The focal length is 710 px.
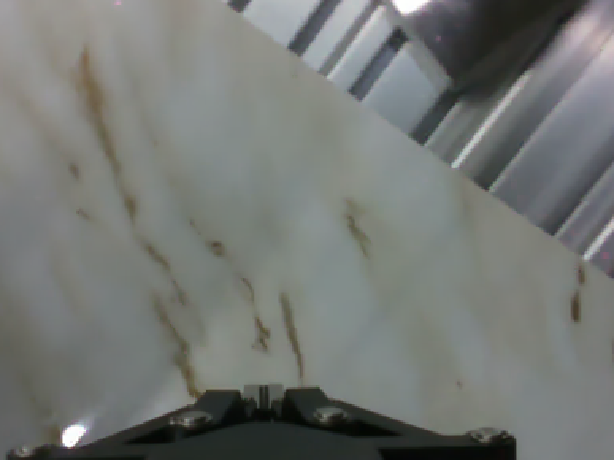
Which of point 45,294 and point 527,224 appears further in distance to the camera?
point 45,294

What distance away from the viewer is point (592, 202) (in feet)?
1.200

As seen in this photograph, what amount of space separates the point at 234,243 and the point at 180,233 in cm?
3.0

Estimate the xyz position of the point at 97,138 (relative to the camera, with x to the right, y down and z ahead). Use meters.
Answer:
(-0.114, -0.050, 0.385)

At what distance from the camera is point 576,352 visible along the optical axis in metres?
0.372

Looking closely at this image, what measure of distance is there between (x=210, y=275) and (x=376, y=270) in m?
0.090

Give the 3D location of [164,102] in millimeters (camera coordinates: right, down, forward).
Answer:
(-77, -69, 379)

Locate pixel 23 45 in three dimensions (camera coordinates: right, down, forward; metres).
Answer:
(-0.155, -0.101, 0.383)

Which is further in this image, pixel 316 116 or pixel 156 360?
pixel 156 360

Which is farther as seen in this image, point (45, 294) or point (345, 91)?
point (45, 294)

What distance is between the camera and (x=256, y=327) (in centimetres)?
38.8

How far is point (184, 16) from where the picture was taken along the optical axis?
373 millimetres

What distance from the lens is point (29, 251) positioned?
0.397 meters

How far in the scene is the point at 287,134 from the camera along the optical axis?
14.75 inches

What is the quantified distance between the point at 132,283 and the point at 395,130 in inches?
6.48

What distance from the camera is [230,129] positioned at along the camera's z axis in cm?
37.7

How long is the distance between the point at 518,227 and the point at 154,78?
0.204m

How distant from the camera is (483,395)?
38.0 centimetres

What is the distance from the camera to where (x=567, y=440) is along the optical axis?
0.378 m

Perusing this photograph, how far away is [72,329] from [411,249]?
193mm

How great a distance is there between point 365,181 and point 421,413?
12.5cm
